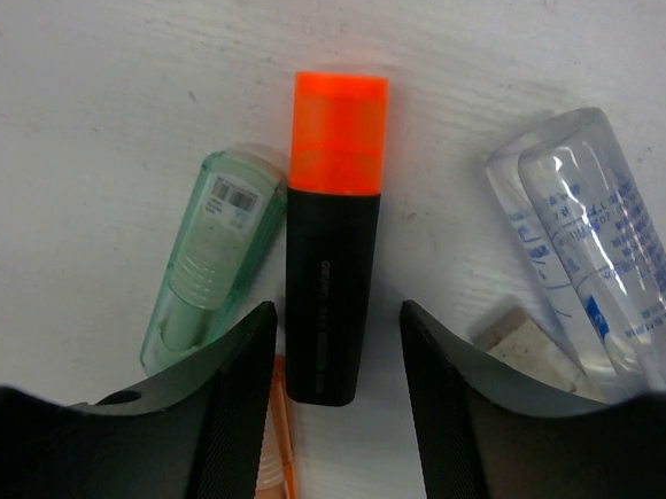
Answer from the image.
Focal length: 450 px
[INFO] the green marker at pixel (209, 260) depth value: 140 mm
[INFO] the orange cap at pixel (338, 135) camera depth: 123 mm
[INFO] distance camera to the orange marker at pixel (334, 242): 130 mm
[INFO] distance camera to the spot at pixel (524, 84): 129 mm
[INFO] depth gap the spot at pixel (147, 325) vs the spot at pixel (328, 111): 41 mm
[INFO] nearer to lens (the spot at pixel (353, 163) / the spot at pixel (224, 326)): The spot at pixel (353, 163)
